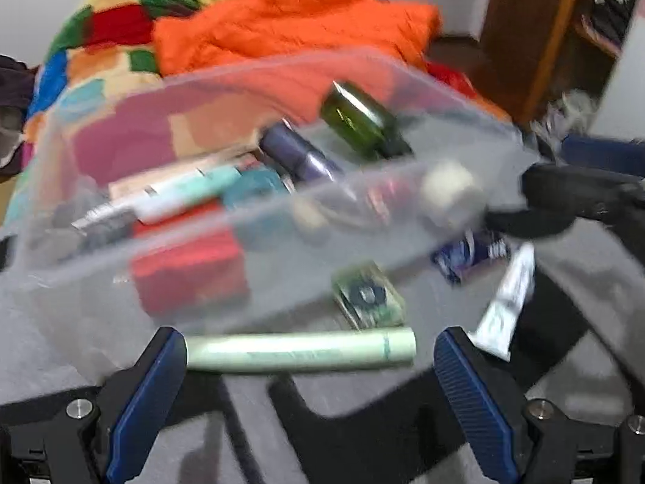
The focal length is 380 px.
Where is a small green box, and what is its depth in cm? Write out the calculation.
Pixel: (368, 300)
Edges: (344, 315), (393, 287)
Size in pixels = sqrt((393 - 344)^2 + (315 - 287)^2) = 56 px
Physical size ≈ 2.8 cm
Depth = focal length * physical size / size in pixels = 380 * 2.8 / 56 = 19.0 cm
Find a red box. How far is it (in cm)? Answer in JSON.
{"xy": [190, 267], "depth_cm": 13.7}
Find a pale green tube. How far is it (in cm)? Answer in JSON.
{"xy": [302, 353], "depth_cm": 15.8}
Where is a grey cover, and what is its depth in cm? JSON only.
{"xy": [214, 450], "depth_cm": 13.5}
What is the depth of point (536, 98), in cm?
128.5
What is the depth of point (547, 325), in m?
0.179
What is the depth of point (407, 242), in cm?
20.3
